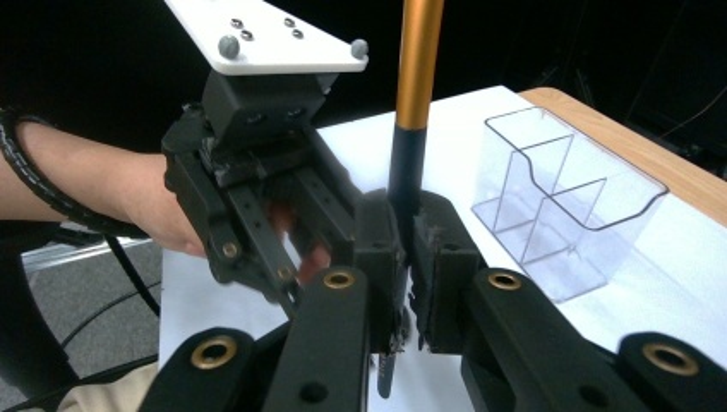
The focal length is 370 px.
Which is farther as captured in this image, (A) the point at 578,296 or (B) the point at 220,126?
(A) the point at 578,296

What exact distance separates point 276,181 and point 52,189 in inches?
6.99

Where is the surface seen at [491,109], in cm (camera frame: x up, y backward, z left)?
(13.8, -53.3, -18.4)

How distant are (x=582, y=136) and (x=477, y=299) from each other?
0.934 feet

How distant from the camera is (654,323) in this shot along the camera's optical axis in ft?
0.915

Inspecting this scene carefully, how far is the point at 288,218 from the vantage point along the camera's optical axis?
0.655 feet

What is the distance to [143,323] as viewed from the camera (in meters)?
1.048

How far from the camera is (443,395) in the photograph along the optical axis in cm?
25.1

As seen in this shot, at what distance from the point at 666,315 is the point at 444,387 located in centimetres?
18.3

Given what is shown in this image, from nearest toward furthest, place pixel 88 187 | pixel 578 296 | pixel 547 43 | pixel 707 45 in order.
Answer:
pixel 88 187, pixel 578 296, pixel 707 45, pixel 547 43

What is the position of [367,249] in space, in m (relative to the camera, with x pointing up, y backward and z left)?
(-0.009, -0.074, -0.001)

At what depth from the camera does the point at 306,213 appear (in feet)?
0.606

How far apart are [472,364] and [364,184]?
359 millimetres

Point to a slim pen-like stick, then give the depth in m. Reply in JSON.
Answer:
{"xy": [410, 121], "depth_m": 0.083}

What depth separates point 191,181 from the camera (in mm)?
159

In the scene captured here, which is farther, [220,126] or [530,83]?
[530,83]

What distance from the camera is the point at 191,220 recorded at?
0.164m

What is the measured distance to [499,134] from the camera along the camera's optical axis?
301mm
